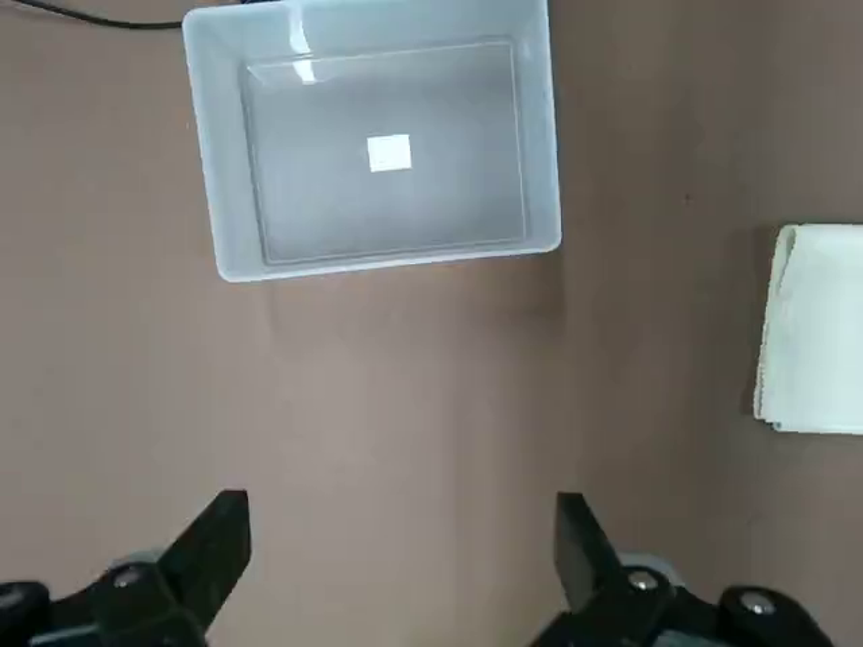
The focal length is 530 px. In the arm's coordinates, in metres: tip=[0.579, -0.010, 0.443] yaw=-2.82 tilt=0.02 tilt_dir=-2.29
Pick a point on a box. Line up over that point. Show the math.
Box: at (376, 263)
Where the gripper would land: (425, 330)
Gap right in the image ≈ -0.045 m
Gap up in the image ≈ 0.074 m
Image right, in the arm's axes = (cos(yaw), sin(yaw)) = (cos(-2.82), sin(-2.82)) = (-0.949, -0.316)
Image up, in the arm's axes = (-sin(yaw), cos(yaw)) = (0.316, -0.949)
Move = gap right × image right + gap up × image up = -0.045 × (-0.949, -0.316) + 0.074 × (0.316, -0.949) = (0.066, -0.056) m
Target = tip + move = (0.579, -0.010) + (0.066, -0.056) = (0.645, -0.066) m
Distance to move = √(0.066² + (-0.056)²) = 0.087 m
Lined up before moving (within 0.02 m)? 0.087 ≥ 0.02, so no
